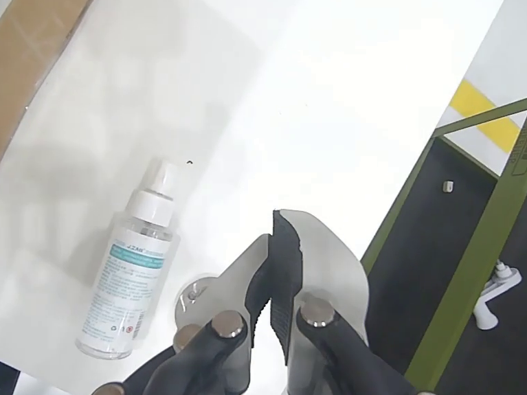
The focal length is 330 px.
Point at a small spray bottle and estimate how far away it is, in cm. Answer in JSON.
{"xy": [130, 271], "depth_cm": 22.1}
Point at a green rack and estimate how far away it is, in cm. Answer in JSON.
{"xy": [510, 189], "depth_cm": 51.3}
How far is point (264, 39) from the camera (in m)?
0.26
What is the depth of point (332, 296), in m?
0.10
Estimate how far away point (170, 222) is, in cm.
25.5
